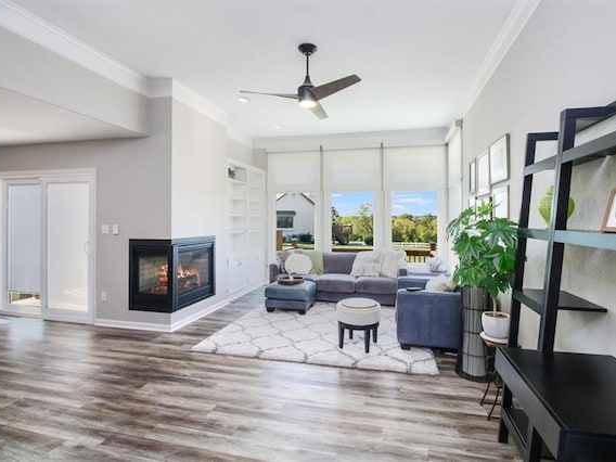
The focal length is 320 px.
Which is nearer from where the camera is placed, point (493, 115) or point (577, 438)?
point (577, 438)

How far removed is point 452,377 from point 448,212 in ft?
13.6

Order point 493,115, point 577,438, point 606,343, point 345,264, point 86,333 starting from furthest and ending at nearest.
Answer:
point 345,264 > point 86,333 > point 493,115 > point 606,343 > point 577,438

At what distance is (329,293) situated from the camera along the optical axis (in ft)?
18.2

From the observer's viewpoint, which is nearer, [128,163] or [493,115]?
[493,115]

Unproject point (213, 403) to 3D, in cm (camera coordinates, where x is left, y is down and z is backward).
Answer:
(74, 136, -257)

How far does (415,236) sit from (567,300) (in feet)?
16.4

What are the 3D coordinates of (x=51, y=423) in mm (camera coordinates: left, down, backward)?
(1825, 1374, -2380)

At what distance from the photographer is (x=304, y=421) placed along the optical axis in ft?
7.60

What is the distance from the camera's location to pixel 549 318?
1.56 meters

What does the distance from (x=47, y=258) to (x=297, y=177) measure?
455 centimetres

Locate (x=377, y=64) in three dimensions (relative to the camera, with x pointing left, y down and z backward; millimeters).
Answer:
(-808, -1908, -3672)

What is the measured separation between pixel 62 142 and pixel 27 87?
6.77 feet

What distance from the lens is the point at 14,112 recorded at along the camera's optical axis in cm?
341

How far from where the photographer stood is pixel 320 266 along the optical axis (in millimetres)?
6214

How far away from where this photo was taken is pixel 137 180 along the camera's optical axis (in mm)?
4428

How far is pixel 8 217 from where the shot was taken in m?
5.26

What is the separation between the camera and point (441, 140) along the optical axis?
6.28 metres

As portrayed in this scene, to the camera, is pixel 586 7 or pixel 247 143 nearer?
pixel 586 7

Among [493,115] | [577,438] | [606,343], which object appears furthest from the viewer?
[493,115]

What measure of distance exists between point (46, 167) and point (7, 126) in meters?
1.03

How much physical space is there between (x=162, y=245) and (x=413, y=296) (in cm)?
323

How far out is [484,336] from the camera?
2424 millimetres
